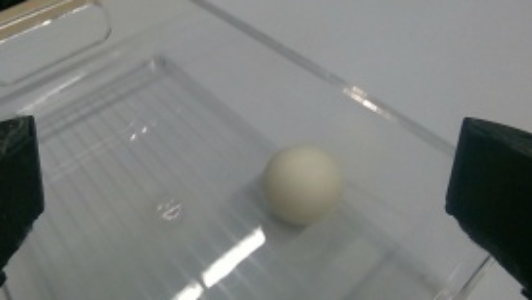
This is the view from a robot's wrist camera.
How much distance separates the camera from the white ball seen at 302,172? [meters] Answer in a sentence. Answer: The depth is 0.212 meters.
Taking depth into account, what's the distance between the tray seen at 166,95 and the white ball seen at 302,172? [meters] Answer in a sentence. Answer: I'd say 0.141 meters.
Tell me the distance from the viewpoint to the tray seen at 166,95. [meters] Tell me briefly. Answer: Roughly 0.320 meters.
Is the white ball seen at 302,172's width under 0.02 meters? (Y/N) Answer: N
